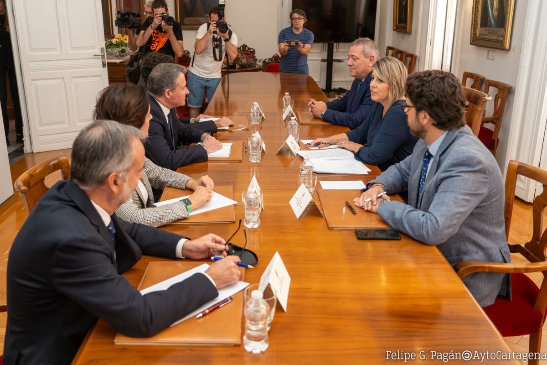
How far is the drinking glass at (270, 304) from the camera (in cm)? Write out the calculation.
Edge pixels: (268, 284), (268, 331)
Physical size parallel to the image plane ≈ 12.4 cm
Apparent size = 331 − 284 = 47 px
Focal length ≈ 490 px
Depth = focal length × physical size / apparent size = 490 × 12.4 / 47 = 129.3 cm
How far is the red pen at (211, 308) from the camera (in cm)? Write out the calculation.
Edge pixels: (195, 317), (232, 297)
Physical size parallel to the image plane ≈ 11.7 cm
Apparent size = √((232 − 195)² + (317 − 297)²) = 42 px
Depth = focal length × physical size / apparent size = 490 × 11.7 / 42 = 136.5 cm
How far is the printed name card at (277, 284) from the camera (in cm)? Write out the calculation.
Edge pixels: (276, 251), (285, 312)
Physical size parallel to the image plane ≈ 17.6 cm
Apparent size = √((285 − 276)² + (312 − 251)²) = 62 px
Depth = focal length × physical size / apparent size = 490 × 17.6 / 62 = 139.1 cm
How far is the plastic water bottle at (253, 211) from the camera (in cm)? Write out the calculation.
Edge pixels: (251, 189), (254, 228)
Physical size parallel to the image plane ≈ 15.8 cm
Apparent size = √((254 − 251)² + (228 − 189)²) = 39 px
Depth = focal length × physical size / apparent size = 490 × 15.8 / 39 = 198.5 cm
